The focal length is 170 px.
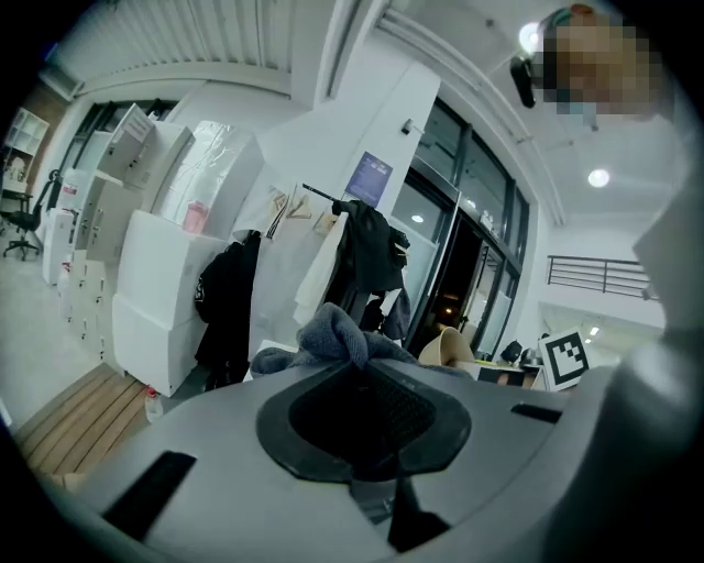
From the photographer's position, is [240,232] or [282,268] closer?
[240,232]

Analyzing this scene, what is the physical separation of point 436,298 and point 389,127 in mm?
1986

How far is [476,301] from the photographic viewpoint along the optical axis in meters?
2.33

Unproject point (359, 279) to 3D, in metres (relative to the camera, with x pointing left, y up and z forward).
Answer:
(-0.020, -0.003, 0.885)

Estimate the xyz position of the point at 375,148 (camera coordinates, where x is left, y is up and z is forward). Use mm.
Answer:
(-182, 1172, 1263)

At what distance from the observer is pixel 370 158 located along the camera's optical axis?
125.7 cm

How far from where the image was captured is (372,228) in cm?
96.2

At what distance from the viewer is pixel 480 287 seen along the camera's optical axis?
232.9 centimetres

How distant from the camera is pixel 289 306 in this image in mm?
1221

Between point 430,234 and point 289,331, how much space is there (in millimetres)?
1987

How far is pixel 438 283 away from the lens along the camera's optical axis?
1920 mm

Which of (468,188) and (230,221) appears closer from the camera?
(230,221)

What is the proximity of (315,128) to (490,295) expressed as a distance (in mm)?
3467

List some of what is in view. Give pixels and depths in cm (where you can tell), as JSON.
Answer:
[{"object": "cloth", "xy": [336, 335]}, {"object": "bowl", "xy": [446, 346], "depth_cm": 22.2}]

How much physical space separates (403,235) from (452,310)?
1.69 metres

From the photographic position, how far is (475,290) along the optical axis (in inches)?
88.41

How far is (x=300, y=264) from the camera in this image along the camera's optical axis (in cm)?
121.6

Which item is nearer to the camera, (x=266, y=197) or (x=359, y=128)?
(x=266, y=197)
